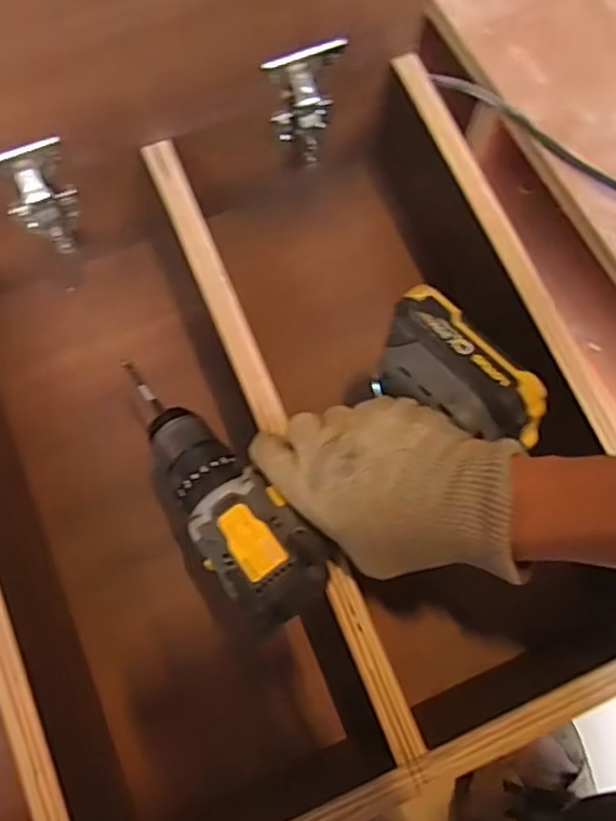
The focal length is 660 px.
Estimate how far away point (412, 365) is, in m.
0.387
